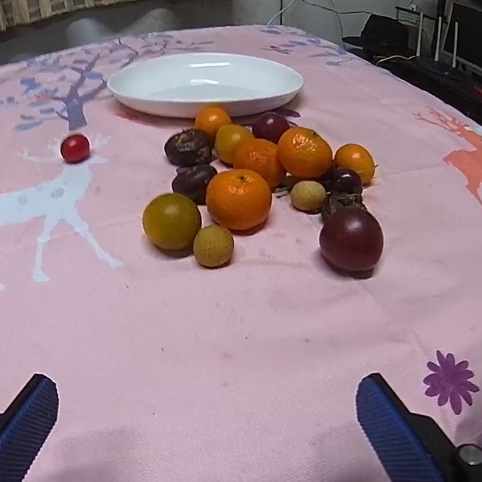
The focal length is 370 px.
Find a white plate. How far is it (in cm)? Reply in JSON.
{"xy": [206, 83], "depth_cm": 47.3}
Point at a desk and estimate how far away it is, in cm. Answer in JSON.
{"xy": [212, 349], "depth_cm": 18.2}
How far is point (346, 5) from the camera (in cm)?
114.3
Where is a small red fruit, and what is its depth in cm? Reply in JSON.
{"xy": [75, 148], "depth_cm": 32.5}
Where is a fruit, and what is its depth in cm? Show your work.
Pixel: (259, 183)
Opposite edges: (205, 200), (271, 200)
Span in pixels = 271 - 205 = 66 px
Real span ~ 4.4 cm
Depth = focal length * real span / span in pixels = 370 * 4.4 / 66 = 24.7 cm
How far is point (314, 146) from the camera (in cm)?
24.8
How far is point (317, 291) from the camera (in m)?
0.21
